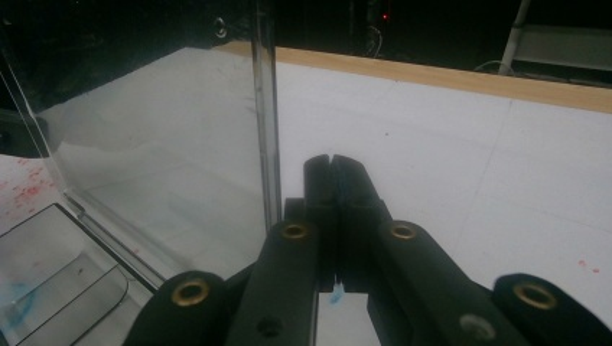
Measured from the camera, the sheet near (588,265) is 17.2 cm away.
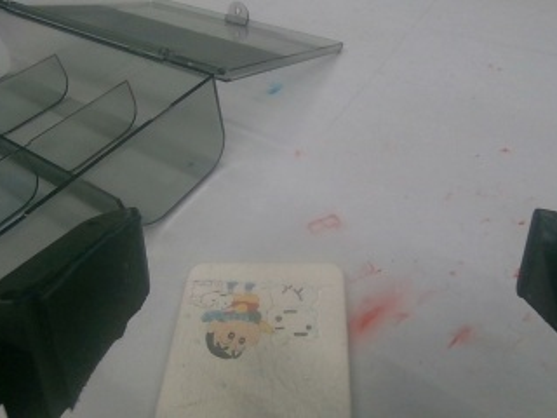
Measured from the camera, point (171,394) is 11.7 cm away.
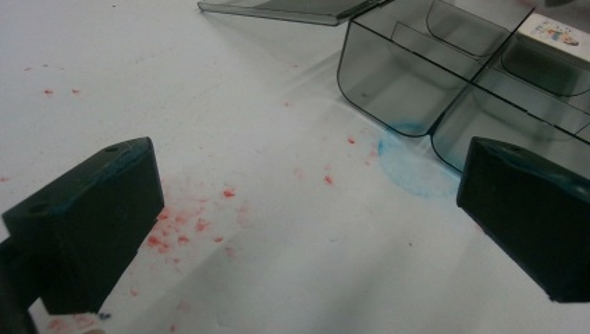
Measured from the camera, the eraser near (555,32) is 20.7 cm away.
